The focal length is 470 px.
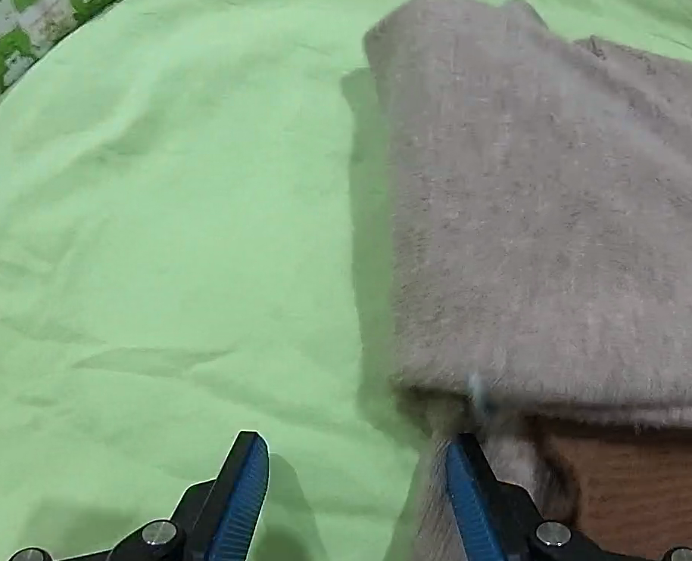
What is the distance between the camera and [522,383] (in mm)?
101

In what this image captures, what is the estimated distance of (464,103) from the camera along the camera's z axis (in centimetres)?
14.5

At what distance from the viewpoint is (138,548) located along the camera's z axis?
0.065 m

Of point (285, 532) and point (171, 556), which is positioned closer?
point (171, 556)

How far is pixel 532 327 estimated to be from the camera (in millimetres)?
108

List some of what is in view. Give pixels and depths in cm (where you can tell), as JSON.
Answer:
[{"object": "lime-green bed sheet", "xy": [125, 238]}, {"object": "beige sweater", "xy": [617, 209], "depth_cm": 13.1}]

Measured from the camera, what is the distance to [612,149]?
145 millimetres

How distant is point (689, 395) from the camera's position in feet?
0.324

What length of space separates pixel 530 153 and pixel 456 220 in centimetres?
4.0

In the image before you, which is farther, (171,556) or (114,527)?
(114,527)

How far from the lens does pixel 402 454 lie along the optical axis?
114mm

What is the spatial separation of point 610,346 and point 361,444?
70 millimetres

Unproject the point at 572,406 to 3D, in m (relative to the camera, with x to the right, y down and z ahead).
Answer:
(0.055, 0.030, 0.101)

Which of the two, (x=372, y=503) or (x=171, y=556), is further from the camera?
(x=372, y=503)

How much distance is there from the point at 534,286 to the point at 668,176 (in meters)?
0.089

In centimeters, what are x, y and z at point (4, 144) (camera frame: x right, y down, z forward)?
(-16.7, -7.1, 17.7)

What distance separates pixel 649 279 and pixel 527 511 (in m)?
0.084

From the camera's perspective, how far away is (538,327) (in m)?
0.108
